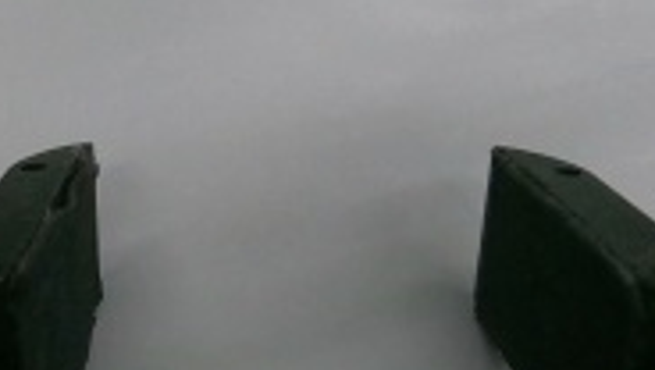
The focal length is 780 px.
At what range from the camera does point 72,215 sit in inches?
3.21

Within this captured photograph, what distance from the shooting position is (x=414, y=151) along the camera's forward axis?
12.7 centimetres

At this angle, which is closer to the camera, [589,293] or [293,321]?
[589,293]

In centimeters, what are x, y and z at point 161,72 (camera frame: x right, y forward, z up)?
(-2.8, 12.8, 1.9)

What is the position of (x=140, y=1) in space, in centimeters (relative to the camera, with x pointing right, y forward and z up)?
(-3.4, 13.5, 3.3)

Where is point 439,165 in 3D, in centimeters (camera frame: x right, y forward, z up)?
(1.7, 12.6, 0.3)

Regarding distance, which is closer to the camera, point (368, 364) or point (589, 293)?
point (589, 293)

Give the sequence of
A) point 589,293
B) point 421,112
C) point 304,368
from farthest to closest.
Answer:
point 421,112 → point 304,368 → point 589,293

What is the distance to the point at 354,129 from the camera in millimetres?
127

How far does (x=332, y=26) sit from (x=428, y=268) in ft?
0.155

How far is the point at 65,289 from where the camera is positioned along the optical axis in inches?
3.09

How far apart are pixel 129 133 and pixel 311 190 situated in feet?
0.100

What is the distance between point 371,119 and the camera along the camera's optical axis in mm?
129

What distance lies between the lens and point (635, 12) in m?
0.147

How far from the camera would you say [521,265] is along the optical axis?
8.8 centimetres

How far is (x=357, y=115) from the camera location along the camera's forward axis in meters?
0.129

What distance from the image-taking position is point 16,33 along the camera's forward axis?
12.9cm

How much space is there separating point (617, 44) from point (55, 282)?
10.9cm

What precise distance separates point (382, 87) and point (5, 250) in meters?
0.079

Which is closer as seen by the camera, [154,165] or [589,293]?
[589,293]

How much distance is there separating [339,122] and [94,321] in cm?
5.1

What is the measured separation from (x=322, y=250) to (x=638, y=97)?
0.062 meters

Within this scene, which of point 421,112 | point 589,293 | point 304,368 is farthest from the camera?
point 421,112
